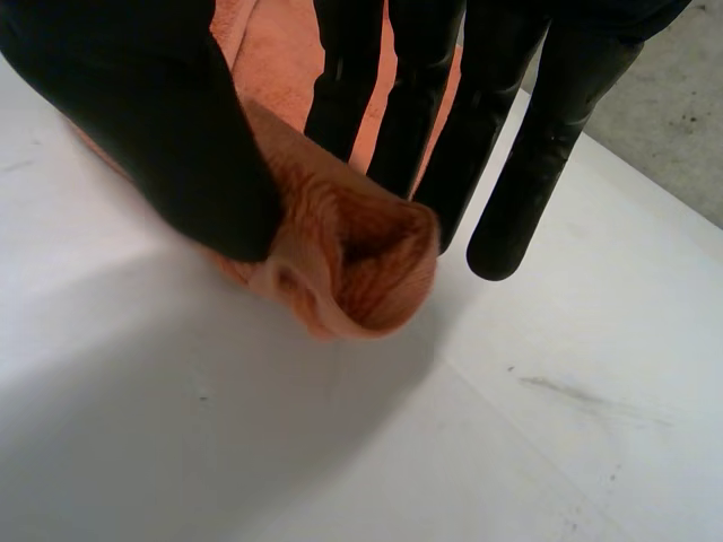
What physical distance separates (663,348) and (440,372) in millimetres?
158

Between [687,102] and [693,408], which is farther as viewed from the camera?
[687,102]

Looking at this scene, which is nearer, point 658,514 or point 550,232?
point 658,514

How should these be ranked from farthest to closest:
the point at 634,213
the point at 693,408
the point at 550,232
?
1. the point at 634,213
2. the point at 550,232
3. the point at 693,408

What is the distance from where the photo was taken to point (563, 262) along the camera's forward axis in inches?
10.22

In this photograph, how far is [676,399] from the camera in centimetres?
20.8

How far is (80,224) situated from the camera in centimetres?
14.1

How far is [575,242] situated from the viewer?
11.44 inches

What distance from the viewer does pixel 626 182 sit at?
1.589 ft

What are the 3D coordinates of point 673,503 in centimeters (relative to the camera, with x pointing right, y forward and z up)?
(11.8, 16.4, -8.8)

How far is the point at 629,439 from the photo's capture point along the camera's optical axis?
176 mm

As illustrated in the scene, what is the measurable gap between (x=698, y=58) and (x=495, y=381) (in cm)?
55.1

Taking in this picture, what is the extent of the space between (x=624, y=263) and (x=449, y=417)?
223mm

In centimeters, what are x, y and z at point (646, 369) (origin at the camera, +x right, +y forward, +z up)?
(14.1, 21.6, -5.0)

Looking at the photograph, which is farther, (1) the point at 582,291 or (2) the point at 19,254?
(1) the point at 582,291

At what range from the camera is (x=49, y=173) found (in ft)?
0.491

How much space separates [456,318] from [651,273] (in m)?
0.213

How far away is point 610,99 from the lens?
22.11 inches

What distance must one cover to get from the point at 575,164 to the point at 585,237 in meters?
0.165

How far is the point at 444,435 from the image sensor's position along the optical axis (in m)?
0.141

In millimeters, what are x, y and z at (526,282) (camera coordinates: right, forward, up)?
(86, 224, -8)

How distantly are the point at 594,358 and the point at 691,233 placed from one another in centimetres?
34.8

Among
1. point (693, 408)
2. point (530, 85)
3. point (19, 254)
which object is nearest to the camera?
point (19, 254)
